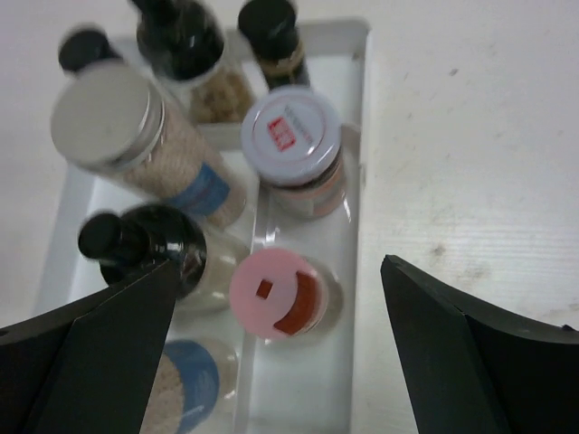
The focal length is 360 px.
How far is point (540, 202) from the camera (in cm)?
27.1
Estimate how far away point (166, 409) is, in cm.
17.8
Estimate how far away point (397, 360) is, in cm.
26.1
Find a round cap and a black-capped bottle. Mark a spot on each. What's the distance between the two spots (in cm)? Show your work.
Round cap: pixel (290, 130), depth ≈ 21.4 cm
Black-capped bottle: pixel (266, 22), depth ≈ 23.1 cm
Offset across the image ≈ 7.8 cm
Depth offset = 23.1 - 21.4 = 1.7 cm
Distance = sqrt(offset across the image^2 + depth offset^2) = sqrt(7.8^2 + 1.7^2) = 8.0 cm
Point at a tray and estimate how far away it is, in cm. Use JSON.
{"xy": [294, 382], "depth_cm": 27.0}
